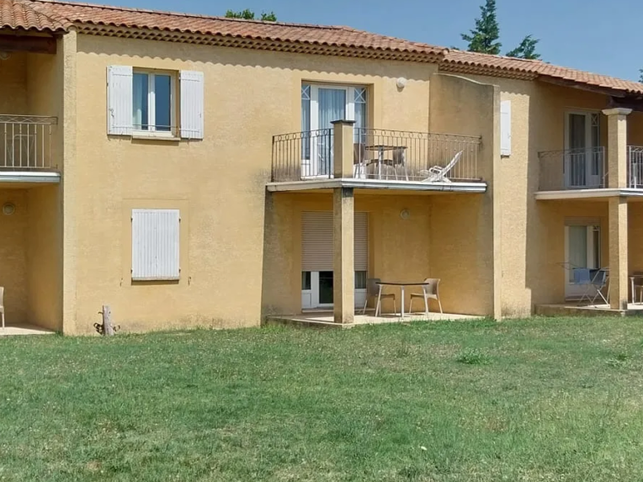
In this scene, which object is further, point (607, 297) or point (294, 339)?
point (607, 297)

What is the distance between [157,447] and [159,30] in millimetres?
11161

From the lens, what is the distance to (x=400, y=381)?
10674 millimetres

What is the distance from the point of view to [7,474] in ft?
21.8

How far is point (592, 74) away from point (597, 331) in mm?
9241

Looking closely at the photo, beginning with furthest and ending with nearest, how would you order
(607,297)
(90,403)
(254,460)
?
1. (607,297)
2. (90,403)
3. (254,460)

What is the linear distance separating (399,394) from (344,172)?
8.06 m

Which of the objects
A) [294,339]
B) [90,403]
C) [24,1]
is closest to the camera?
[90,403]

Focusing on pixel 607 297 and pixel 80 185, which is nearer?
pixel 80 185

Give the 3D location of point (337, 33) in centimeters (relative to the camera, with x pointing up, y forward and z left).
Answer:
(459, 2018, -36)

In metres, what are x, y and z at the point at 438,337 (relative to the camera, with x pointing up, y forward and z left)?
(-1.59, 15.28, -1.92)

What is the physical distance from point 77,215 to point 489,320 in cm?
834

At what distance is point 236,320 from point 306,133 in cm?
401

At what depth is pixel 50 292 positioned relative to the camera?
16864 millimetres

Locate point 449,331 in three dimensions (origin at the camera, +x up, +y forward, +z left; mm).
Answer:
(-1598, 16459, -2262)

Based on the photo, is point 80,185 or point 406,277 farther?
point 406,277

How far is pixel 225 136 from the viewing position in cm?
1789

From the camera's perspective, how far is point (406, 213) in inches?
796

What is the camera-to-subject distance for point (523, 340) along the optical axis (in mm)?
15051

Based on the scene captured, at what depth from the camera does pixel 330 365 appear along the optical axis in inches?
468

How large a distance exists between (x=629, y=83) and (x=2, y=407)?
18974mm

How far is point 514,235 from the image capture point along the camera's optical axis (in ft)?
69.4

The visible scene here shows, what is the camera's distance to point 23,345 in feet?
46.7
